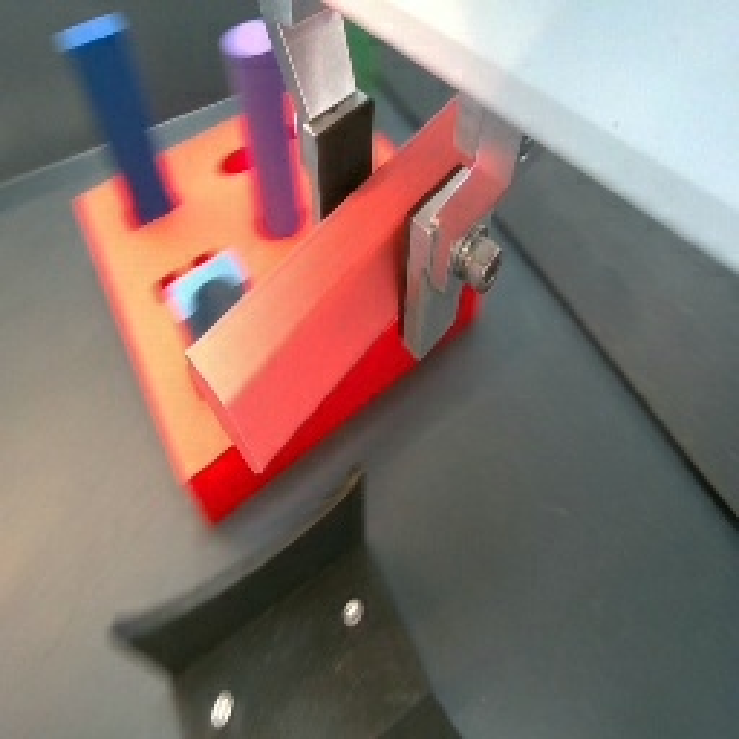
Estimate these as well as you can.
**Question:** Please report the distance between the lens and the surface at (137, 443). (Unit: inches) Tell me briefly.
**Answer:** From the viewpoint of this photo, the surface at (137, 443) is 12.2 in away.

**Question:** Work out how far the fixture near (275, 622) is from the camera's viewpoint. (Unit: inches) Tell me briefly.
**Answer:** Along the camera's viewing axis, the fixture near (275, 622) is 9.8 in out.

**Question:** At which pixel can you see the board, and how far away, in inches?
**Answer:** (174, 362), 11.0 in

